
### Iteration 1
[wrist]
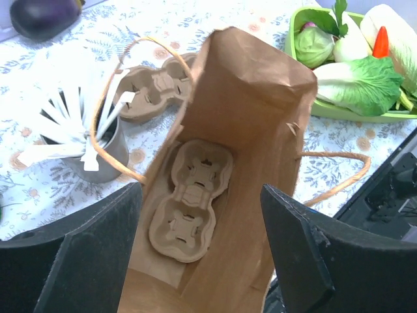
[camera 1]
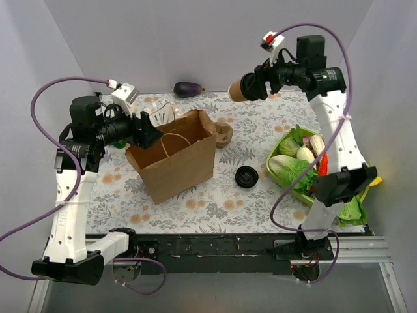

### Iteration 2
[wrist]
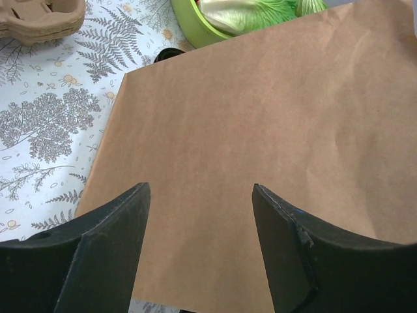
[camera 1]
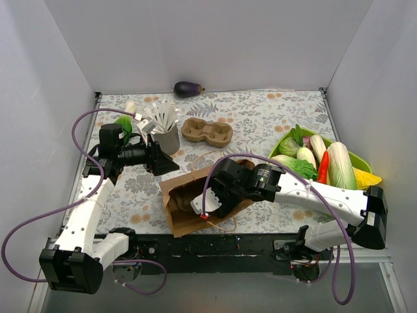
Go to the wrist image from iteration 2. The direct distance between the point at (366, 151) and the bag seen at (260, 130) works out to 6.8 centimeters.
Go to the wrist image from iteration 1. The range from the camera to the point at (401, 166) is 61.1 centimeters.
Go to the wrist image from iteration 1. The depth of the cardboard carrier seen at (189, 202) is 47.0 centimeters.
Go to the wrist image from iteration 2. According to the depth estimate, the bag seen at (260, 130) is 18.1 centimeters from the camera.
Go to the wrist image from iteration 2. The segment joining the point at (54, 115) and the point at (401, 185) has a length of 37.4 centimeters.
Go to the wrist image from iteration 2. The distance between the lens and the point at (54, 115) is 33.7 centimeters.
